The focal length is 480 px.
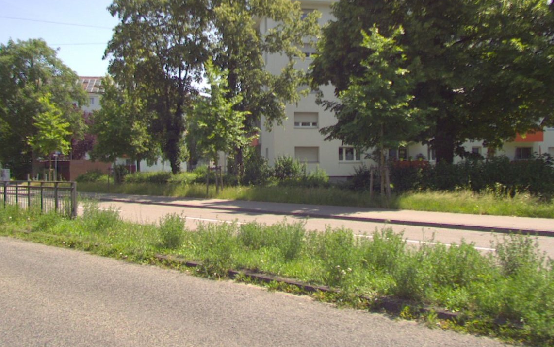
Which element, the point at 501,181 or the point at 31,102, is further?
the point at 31,102

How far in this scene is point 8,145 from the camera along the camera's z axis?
4436cm

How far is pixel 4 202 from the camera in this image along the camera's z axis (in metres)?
13.3

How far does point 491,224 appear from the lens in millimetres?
12446

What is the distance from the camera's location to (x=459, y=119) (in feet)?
73.3

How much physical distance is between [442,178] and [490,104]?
388 cm

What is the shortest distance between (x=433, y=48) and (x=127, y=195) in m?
16.3

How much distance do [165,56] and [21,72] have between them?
849 inches

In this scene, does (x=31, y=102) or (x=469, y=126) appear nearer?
(x=469, y=126)

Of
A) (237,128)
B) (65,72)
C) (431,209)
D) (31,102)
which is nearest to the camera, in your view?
(431,209)

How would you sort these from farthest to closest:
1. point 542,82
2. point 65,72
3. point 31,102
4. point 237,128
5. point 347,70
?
point 65,72 → point 31,102 → point 237,128 → point 347,70 → point 542,82

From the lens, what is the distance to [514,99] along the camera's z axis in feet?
64.2

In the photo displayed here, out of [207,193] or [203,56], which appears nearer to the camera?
[207,193]

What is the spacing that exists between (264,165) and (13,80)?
27.4 m

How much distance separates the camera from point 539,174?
17.9m

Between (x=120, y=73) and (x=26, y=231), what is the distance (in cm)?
2387

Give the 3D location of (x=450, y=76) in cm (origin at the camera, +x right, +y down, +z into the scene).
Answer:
(649, -358, 1878)

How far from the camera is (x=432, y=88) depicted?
747 inches

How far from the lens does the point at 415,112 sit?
16788mm

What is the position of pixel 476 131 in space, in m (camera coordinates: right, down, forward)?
(9.23, -1.93, 23.44)

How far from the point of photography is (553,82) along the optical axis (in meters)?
18.1

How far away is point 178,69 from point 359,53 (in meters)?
14.4

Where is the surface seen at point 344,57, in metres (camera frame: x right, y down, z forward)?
(2.83, -4.82, 20.80)
